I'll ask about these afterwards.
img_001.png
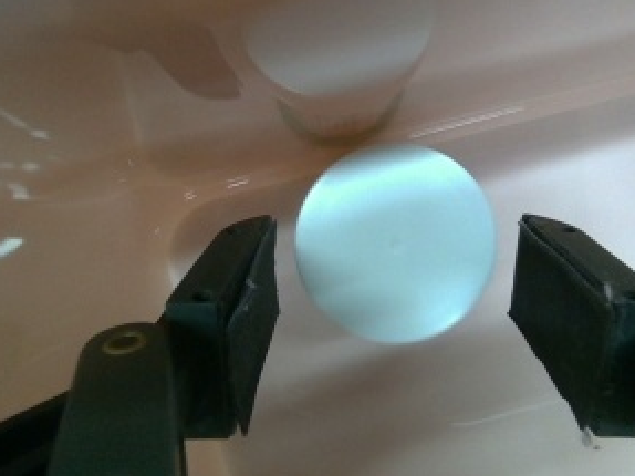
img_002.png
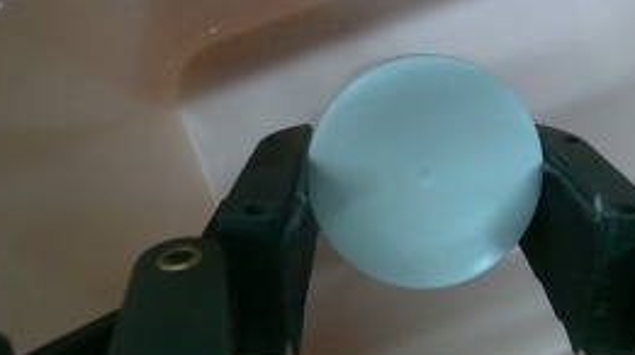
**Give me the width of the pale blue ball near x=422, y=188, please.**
Probably around 3.8 centimetres.

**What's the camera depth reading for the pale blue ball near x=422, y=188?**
It's 8.5 centimetres away.

